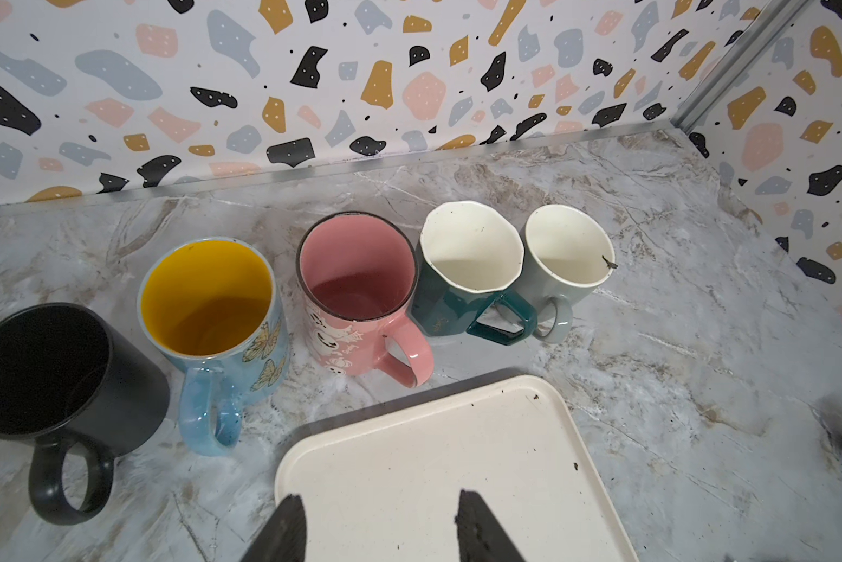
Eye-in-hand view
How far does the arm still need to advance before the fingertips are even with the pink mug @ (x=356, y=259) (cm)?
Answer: ~23.3 centimeters.
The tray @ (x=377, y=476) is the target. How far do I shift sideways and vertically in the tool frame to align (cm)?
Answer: 0.2 centimeters to the left, 16.8 centimeters down.
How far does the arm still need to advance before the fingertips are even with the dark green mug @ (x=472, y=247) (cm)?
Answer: ~25.4 centimeters.
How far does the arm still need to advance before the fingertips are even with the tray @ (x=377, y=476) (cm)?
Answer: ~15.5 centimeters.
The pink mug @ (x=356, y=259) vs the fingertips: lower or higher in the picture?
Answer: Higher.
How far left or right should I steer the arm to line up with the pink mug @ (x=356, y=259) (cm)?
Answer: 2.0 centimeters to the left.
